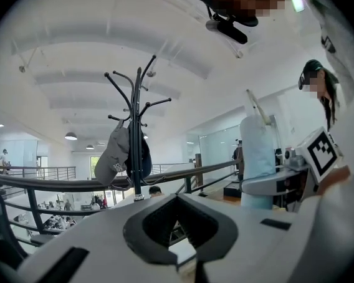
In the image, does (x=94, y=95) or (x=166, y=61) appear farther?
(x=94, y=95)

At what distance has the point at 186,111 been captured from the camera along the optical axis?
3.511m

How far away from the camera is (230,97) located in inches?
82.84

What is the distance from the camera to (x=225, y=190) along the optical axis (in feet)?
2.786

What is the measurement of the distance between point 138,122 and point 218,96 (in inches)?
104.22

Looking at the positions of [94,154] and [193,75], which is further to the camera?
[94,154]

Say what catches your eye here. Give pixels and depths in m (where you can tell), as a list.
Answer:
- railing (71, 184)
- coat stand (137, 134): 0.412 m

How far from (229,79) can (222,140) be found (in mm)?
2737

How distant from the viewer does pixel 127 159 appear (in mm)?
348

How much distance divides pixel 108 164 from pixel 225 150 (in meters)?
4.524

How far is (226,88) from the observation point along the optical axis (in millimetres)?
2172

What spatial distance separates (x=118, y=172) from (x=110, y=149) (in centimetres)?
9.9

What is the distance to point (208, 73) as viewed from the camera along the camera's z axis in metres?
2.639

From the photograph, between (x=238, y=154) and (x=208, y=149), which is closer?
(x=238, y=154)

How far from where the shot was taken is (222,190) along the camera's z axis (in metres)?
0.995

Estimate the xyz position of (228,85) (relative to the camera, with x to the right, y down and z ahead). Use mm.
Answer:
(1356, -1489, 2141)

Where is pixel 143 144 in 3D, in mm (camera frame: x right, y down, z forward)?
(-170, 17, 465)

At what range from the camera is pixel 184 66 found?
88.62 inches
